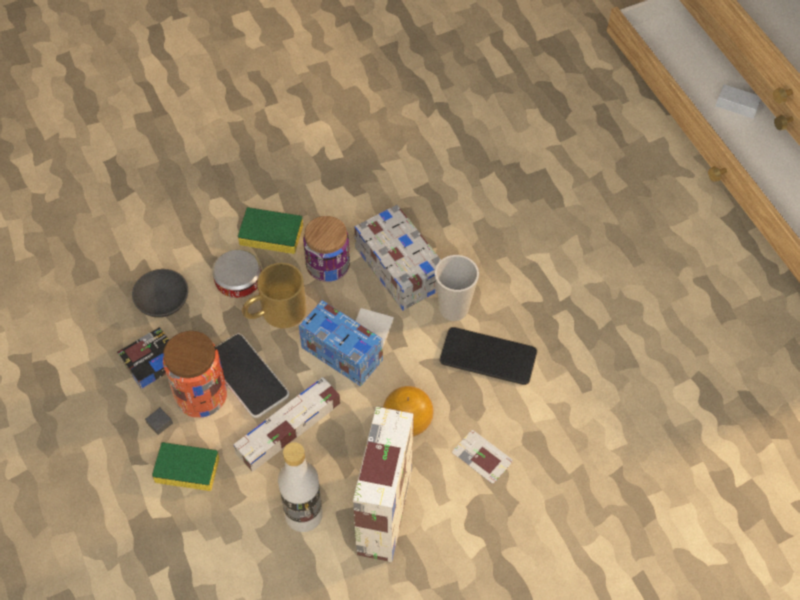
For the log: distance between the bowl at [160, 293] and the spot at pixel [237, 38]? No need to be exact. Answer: 0.6 m
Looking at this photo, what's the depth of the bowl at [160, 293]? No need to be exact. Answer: 2.1 m
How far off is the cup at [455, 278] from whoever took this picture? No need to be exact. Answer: 2.1 m
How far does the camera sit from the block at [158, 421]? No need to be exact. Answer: 2.0 m
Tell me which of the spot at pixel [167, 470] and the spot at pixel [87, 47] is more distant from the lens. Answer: the spot at pixel [87, 47]
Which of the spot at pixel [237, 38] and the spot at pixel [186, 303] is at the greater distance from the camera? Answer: the spot at pixel [237, 38]
